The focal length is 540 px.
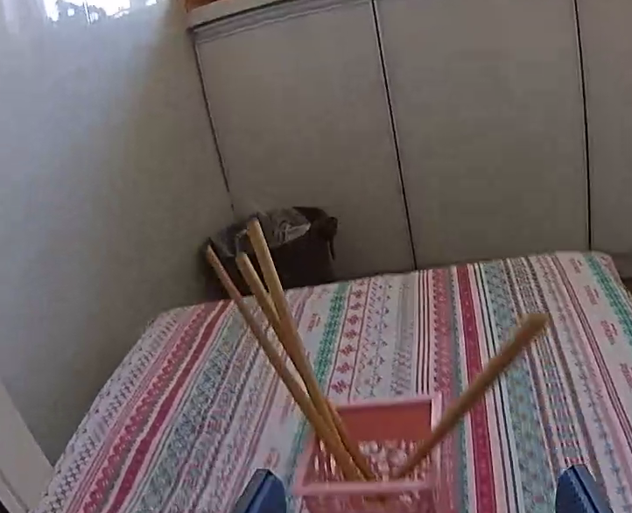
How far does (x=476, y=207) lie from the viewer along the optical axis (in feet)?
3.74

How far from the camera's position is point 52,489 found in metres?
0.44

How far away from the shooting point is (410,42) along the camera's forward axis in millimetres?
1035

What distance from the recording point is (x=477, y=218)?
1151 millimetres

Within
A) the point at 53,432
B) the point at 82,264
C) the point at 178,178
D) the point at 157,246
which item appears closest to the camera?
the point at 53,432

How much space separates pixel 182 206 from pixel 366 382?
0.68 meters

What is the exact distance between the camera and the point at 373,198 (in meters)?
1.19

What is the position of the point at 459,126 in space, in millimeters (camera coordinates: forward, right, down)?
(1079, 287, -277)

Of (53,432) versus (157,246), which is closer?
(53,432)

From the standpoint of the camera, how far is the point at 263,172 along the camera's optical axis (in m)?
1.22

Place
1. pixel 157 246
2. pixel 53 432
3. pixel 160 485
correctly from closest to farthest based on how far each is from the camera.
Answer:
pixel 160 485 → pixel 53 432 → pixel 157 246

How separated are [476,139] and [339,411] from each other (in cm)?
89.5

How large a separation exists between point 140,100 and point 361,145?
0.47 metres

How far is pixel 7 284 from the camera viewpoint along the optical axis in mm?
598

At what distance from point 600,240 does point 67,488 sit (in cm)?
113.1

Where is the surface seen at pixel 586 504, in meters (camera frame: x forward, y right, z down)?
(0.085, 0.050, 0.046)

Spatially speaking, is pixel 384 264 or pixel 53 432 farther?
pixel 384 264

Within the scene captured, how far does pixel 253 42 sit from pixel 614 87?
2.488 ft

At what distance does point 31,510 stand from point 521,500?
1.436 feet

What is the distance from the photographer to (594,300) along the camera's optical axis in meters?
0.52

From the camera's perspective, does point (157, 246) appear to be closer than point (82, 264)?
No

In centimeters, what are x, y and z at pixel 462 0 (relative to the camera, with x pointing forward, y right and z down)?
(97.5, 26.6, -52.6)

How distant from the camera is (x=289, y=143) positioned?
1.18 meters
